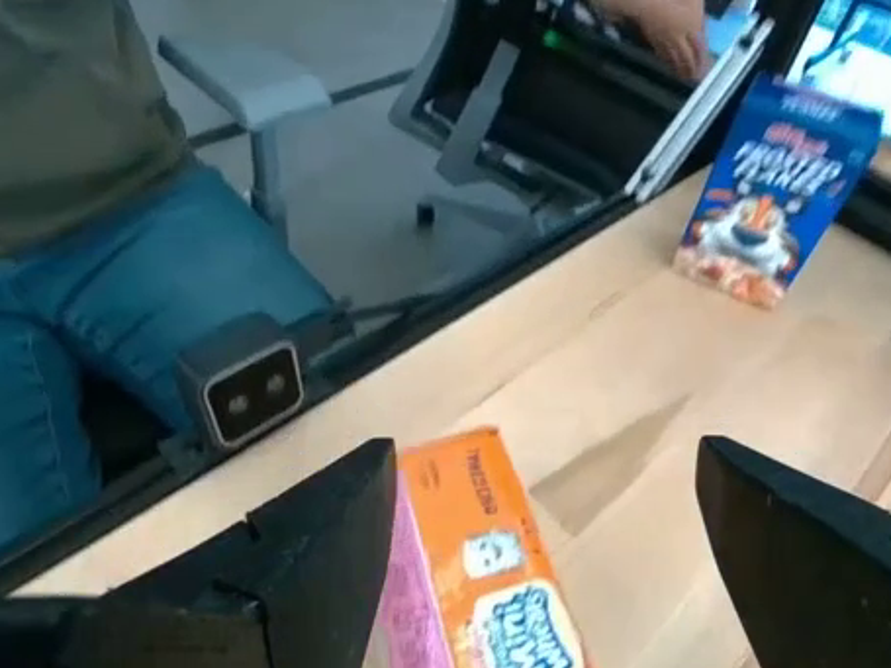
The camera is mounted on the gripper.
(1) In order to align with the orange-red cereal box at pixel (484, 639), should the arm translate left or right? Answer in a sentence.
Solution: With the gripper as reference, the orange-red cereal box at pixel (484, 639) sits to the left.
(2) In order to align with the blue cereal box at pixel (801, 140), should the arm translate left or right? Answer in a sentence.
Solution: With the gripper as reference, the blue cereal box at pixel (801, 140) sits to the right.
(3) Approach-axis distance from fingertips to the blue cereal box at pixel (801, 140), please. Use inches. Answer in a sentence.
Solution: The approach depth from the fingertips to the blue cereal box at pixel (801, 140) is about 10.3 inches.
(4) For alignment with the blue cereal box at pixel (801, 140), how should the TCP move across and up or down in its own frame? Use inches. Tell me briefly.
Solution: The gripper should go 6.1 inches right and 1.7 inches up.
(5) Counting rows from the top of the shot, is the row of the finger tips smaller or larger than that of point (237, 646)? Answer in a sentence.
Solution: The row number is smaller for the finger tips.
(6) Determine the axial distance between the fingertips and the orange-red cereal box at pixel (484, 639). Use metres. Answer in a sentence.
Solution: The forward offset of the orange-red cereal box at pixel (484, 639) from the gripper's fingertips along the approach axis is 0.009 metres.
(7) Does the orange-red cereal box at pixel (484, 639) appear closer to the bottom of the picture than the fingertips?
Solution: Yes.
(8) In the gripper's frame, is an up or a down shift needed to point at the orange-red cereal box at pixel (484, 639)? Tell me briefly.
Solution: You'd move down.
